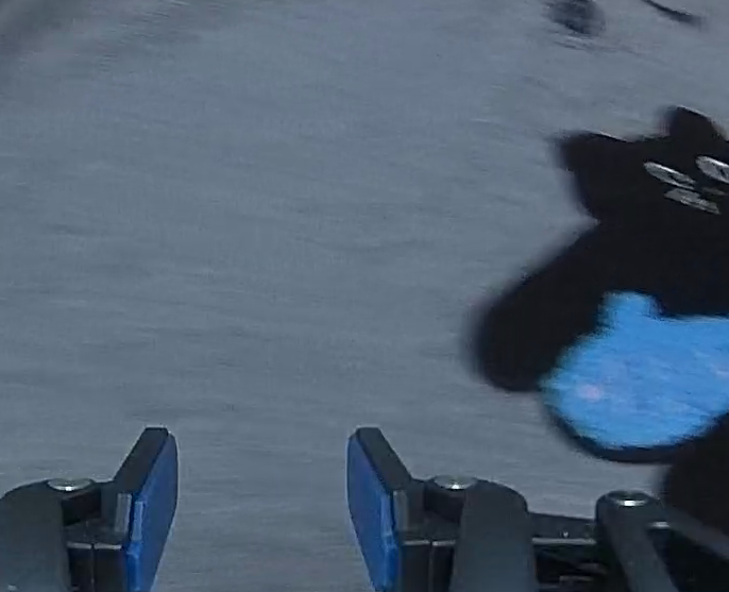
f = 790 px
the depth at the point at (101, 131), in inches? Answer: 10.2
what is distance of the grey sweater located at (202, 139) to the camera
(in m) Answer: 0.262
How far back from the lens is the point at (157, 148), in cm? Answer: 25.8
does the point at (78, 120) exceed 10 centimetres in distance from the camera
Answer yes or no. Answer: yes
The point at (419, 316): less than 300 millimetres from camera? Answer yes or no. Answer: yes
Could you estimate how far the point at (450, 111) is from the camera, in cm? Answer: 28.2
